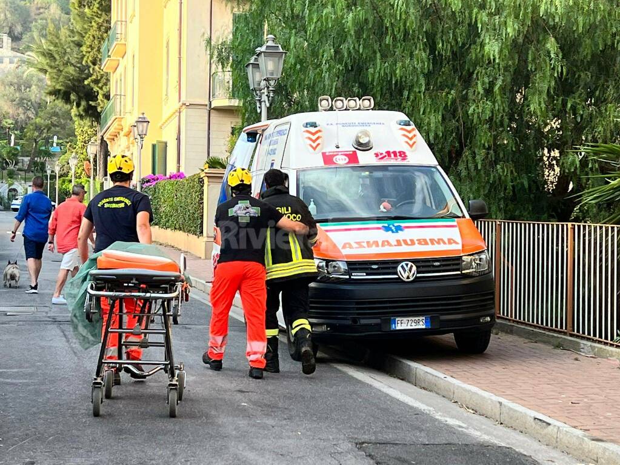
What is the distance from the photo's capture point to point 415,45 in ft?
49.2

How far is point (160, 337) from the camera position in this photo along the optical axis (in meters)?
11.6

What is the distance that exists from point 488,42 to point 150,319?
7.66 metres

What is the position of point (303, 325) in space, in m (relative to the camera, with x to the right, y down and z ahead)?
(-0.06, 0.86, 9.48)

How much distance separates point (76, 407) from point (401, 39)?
904 centimetres

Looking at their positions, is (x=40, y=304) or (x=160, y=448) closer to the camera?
(x=160, y=448)

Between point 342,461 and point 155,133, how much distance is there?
130 feet

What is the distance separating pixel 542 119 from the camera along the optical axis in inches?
575

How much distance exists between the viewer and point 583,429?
7.05 m

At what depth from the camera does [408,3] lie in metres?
14.7

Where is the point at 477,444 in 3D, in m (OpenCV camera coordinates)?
(1.13, 1.43, 6.91)

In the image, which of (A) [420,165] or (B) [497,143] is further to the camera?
(B) [497,143]

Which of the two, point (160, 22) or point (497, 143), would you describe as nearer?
point (497, 143)

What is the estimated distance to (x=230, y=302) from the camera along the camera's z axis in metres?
9.16

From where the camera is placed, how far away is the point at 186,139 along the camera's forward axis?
35.4m

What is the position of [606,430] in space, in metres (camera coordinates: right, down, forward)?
(2.05, 1.36, 7.05)

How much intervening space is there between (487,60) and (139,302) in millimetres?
7738

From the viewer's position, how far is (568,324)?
11.4 m

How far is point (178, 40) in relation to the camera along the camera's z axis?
3647 centimetres

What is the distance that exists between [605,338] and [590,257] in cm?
89

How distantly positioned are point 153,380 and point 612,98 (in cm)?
869

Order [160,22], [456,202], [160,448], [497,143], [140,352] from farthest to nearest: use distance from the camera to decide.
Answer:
[160,22] > [497,143] > [456,202] > [140,352] > [160,448]

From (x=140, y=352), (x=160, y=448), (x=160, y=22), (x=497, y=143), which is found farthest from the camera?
(x=160, y=22)
